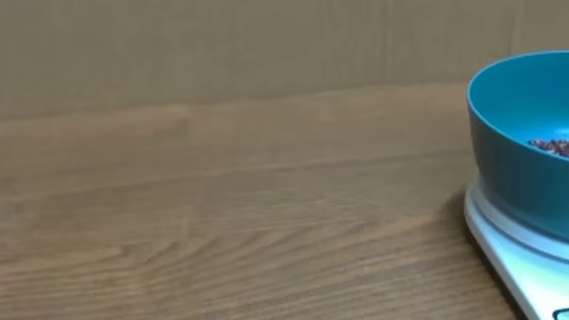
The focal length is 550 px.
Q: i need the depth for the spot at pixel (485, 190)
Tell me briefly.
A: Relative to the camera, the spot at pixel (485, 190) sits at a depth of 34.3 cm.
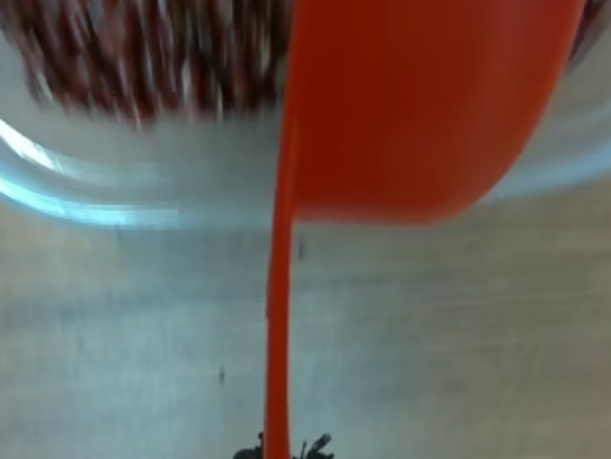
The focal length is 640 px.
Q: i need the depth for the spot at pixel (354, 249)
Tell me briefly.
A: Relative to the camera, the spot at pixel (354, 249) sits at a depth of 21.2 cm.
